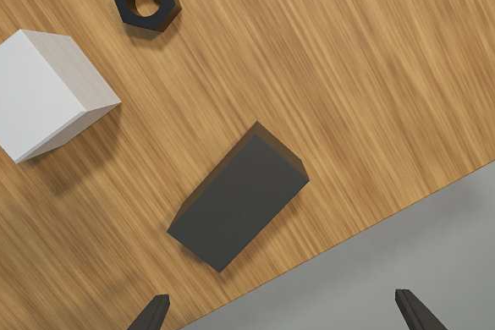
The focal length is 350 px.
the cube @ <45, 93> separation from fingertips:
6.0 inches
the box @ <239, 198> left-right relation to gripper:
left
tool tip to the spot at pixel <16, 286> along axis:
3.4 inches
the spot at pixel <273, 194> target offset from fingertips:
left by 0.1 inches, up by 1.0 inches, forward by 2.0 inches
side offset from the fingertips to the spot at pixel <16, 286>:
left by 7.5 inches
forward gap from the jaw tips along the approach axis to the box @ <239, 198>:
2.0 inches
